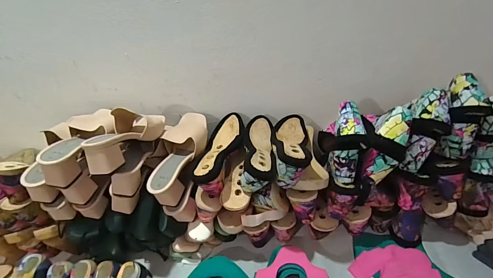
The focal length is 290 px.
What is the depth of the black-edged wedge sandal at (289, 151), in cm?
62.9
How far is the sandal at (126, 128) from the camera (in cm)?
60.3
